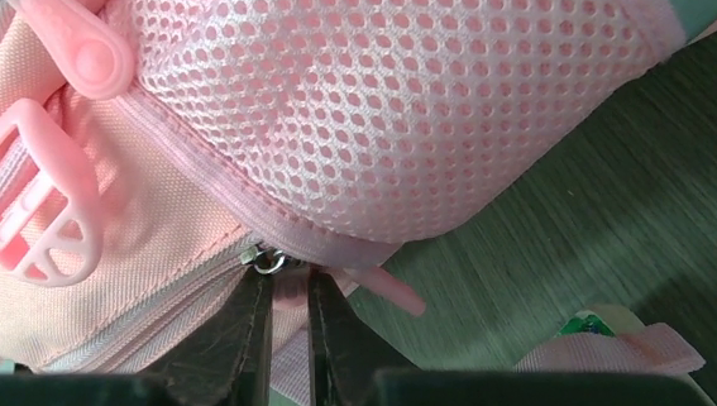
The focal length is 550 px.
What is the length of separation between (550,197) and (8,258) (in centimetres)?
21.1

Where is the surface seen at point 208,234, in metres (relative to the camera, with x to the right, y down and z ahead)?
(-0.033, 0.007, 0.117)

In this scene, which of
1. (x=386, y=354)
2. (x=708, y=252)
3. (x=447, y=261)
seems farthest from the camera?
(x=447, y=261)

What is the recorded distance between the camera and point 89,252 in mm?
112

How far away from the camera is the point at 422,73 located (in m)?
0.094

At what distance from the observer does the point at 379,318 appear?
0.318 metres

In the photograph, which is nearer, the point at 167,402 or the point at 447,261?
the point at 167,402

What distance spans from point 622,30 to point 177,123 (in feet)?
0.263

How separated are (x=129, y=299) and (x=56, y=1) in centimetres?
6.6

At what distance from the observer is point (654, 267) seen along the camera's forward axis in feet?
0.704

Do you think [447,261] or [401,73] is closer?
[401,73]

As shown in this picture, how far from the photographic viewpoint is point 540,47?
0.095 meters

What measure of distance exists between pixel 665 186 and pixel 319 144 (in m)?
0.167

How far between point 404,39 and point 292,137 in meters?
0.026

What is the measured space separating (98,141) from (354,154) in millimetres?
59

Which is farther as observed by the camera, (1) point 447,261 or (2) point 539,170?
(1) point 447,261

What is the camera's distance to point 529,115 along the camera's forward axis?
0.337 ft

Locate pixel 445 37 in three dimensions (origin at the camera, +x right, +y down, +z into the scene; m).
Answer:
(0.014, -0.027, 0.091)

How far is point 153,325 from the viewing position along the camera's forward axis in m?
0.132

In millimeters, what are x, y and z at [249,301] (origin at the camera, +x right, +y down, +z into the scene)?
(-23, 20, 111)

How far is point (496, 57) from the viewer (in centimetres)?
9.3

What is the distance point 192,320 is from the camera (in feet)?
0.427

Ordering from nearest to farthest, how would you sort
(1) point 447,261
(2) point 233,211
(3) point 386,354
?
1. (3) point 386,354
2. (2) point 233,211
3. (1) point 447,261
